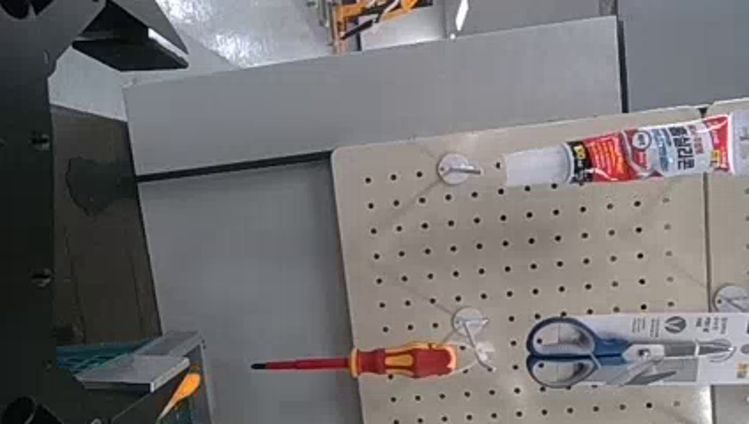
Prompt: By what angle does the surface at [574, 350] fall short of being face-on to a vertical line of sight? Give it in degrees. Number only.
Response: 9

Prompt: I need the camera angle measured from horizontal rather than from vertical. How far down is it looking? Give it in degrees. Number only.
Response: 83

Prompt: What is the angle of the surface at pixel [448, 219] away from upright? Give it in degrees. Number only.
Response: 89

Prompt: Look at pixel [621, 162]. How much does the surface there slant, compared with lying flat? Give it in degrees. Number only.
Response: 12

